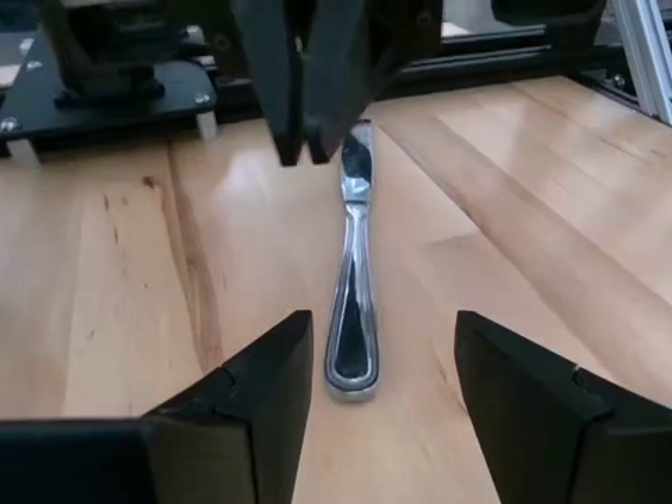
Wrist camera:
Straight-line distance, the silver table knife at (x=352, y=280) to pixel (x=420, y=132): 0.154m.
Straight-line distance, pixel (x=314, y=137) to pixel (x=3, y=203): 0.219m.
Straight-line distance, pixel (x=210, y=112) to pixel (x=542, y=279): 0.216m.
